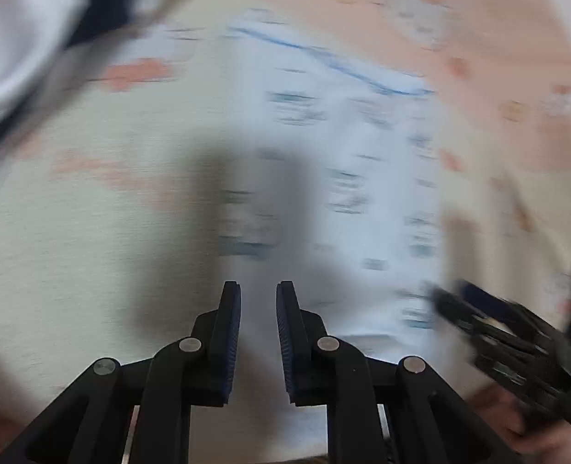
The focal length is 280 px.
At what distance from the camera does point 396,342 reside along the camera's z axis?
196 millimetres

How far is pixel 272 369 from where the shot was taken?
0.519 feet

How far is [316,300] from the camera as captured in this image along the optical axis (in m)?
0.179

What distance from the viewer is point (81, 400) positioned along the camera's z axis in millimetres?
49

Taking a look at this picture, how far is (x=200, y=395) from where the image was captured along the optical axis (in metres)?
0.065

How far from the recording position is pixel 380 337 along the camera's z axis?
0.191 metres
